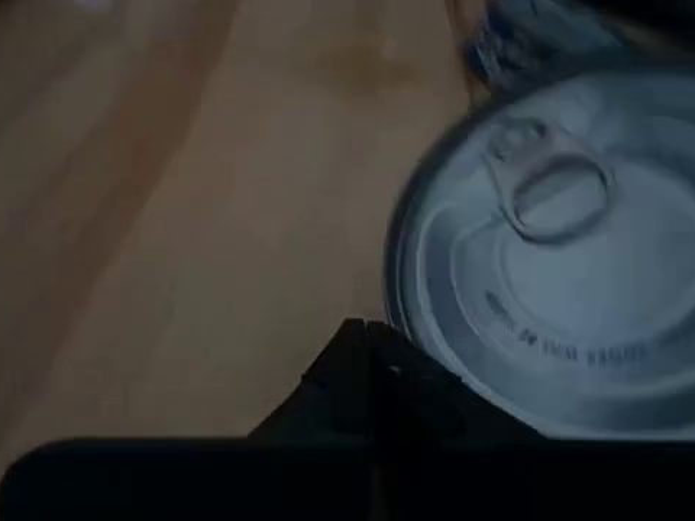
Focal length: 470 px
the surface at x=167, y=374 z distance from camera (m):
0.101
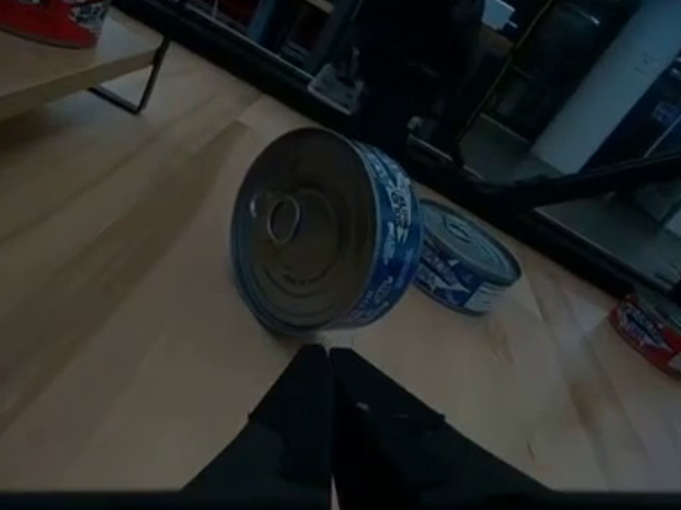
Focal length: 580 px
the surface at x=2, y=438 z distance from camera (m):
0.145
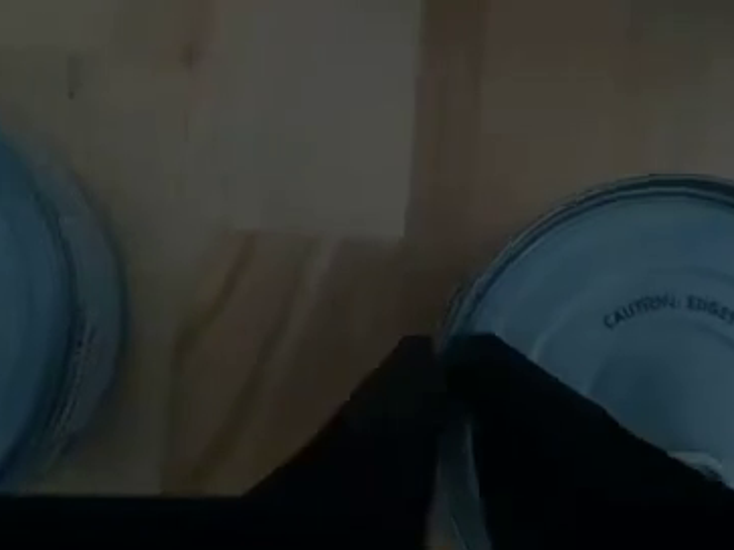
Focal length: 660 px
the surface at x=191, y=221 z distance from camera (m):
0.137
